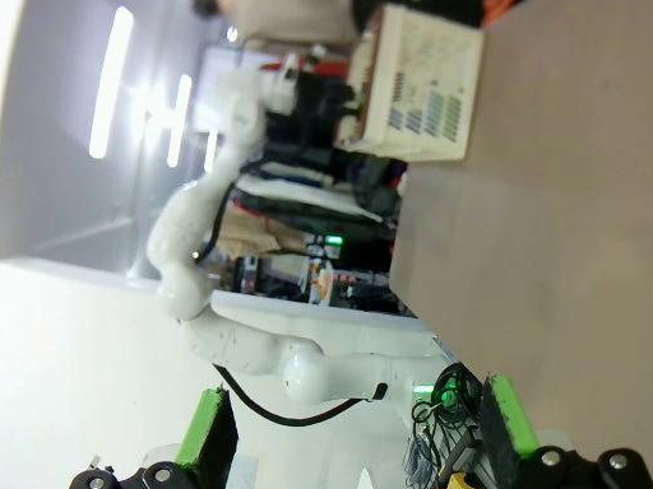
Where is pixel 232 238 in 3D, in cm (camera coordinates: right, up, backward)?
(-42.4, 2.6, -206.5)

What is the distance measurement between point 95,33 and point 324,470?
2.91 metres

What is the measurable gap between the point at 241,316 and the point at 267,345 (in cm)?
87.0

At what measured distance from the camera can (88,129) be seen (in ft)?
9.21

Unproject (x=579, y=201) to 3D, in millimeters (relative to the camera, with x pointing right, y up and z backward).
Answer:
(280, 48, -460)

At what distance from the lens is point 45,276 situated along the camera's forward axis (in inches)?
68.94

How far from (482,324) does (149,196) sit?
3772 mm

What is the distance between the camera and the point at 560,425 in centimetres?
42.1

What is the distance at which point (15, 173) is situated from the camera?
2.13 meters

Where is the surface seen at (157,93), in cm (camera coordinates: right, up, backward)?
(-148.8, 132.0, -373.8)

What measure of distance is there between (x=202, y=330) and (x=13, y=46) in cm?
171.0

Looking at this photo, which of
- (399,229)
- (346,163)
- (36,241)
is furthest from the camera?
(36,241)

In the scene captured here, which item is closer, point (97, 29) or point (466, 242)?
point (466, 242)

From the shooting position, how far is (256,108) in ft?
3.15

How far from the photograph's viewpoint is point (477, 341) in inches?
25.72

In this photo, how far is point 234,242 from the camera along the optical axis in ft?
6.79

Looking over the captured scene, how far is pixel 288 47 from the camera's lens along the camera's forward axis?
233.5 centimetres

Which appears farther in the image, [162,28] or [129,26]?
[162,28]

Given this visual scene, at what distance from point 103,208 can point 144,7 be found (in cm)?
159.6

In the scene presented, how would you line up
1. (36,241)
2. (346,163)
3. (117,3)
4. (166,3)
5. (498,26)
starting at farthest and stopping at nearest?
1. (166,3)
2. (117,3)
3. (36,241)
4. (346,163)
5. (498,26)

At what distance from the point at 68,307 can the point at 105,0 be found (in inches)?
82.95

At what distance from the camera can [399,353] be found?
6.267ft

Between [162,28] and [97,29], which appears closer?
[97,29]
